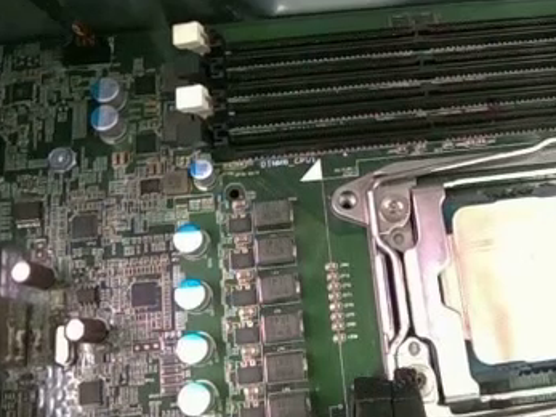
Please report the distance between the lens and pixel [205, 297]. approximately 17.5 cm
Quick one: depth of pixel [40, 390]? approximately 17.8 cm
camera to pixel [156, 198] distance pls approximately 18.9 cm
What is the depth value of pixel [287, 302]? approximately 17.7 cm
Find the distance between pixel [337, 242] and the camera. approximately 18.2 cm
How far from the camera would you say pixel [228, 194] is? approximately 18.8 cm
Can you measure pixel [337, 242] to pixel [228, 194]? approximately 3.4 cm
